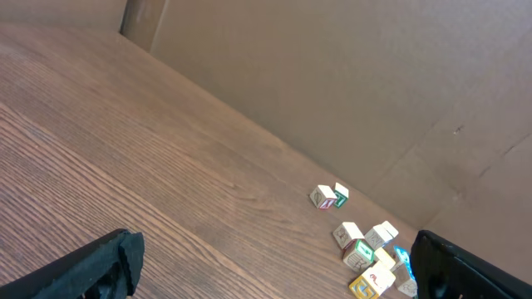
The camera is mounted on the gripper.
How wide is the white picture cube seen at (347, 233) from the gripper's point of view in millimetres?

38 mm

